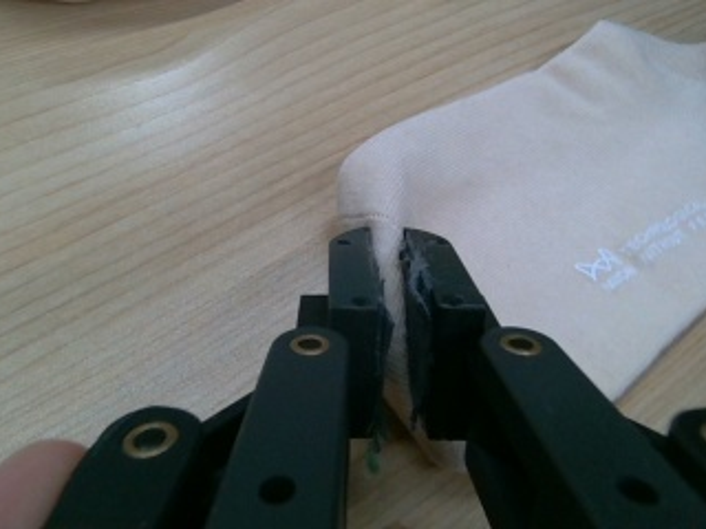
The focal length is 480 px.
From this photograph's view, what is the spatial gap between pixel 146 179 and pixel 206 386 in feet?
0.191

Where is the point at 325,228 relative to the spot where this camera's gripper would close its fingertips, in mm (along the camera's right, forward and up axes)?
(-13, 7, 17)

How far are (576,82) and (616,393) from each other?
0.102 meters

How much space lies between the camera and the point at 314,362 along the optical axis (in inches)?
2.60

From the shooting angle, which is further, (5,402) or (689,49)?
(689,49)

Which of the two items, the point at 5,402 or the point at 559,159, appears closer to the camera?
the point at 5,402

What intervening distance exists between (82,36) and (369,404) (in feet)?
0.484

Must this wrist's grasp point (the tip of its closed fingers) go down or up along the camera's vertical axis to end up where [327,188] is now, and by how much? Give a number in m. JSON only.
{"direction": "up", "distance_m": 0.028}

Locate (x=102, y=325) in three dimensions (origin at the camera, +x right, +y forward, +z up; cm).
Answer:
(-5.4, 10.2, -1.3)

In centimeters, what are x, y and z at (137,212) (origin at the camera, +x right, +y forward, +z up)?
(-5.4, 11.8, 1.3)

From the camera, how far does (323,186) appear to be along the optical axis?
0.129 m

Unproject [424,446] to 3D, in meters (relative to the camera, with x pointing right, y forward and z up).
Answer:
(0.014, 0.095, -0.036)

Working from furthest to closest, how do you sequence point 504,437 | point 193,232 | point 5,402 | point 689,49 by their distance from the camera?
point 689,49
point 193,232
point 5,402
point 504,437

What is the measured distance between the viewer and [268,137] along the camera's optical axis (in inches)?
5.31

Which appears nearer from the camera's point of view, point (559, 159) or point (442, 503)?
point (442, 503)

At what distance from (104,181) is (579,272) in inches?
4.64

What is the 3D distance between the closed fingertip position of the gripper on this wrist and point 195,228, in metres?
0.048

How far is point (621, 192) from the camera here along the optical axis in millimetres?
128

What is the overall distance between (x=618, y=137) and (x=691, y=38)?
83 mm

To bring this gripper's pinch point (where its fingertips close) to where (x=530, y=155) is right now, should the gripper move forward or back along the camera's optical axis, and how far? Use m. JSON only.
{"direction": "forward", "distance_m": 0.018}

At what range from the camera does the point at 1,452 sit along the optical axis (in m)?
0.087

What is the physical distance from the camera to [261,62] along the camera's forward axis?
5.93 inches

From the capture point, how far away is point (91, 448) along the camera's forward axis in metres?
0.056

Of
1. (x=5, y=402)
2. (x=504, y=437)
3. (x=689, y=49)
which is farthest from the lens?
(x=689, y=49)

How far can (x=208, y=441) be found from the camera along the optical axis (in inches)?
2.46

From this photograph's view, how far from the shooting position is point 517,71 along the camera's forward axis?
163 mm

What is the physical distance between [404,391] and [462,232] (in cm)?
4.3
